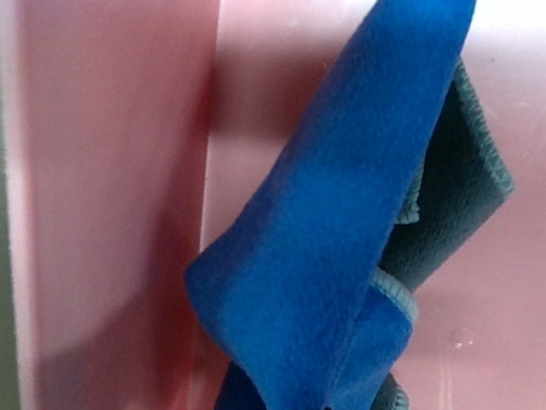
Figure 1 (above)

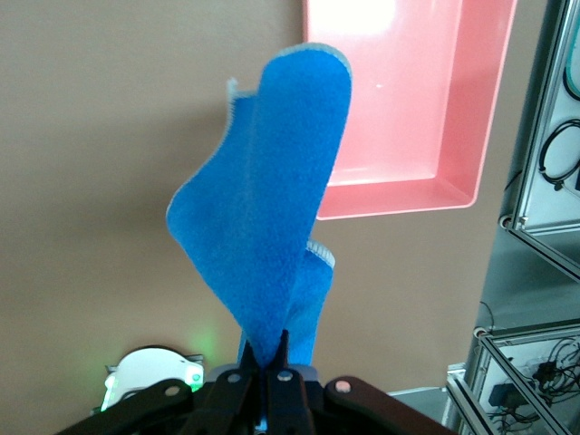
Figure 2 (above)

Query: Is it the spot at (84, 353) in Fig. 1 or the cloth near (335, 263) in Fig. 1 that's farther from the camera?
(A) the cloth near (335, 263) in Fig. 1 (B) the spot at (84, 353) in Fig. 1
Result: (B)
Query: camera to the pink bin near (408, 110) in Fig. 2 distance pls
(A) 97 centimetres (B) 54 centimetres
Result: (B)
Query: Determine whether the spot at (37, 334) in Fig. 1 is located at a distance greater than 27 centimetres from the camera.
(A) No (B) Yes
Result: (A)
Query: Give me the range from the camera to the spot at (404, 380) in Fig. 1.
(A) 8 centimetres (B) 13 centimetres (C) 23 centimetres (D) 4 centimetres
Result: (C)
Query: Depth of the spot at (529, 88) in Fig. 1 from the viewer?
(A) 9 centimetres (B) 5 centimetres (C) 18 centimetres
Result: (C)
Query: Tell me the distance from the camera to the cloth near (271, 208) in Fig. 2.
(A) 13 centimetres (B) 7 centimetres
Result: (A)
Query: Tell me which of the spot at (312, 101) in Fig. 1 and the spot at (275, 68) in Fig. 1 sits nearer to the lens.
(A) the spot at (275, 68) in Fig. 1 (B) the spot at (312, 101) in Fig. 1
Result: (B)
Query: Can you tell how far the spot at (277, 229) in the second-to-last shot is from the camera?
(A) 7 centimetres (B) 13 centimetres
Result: (B)
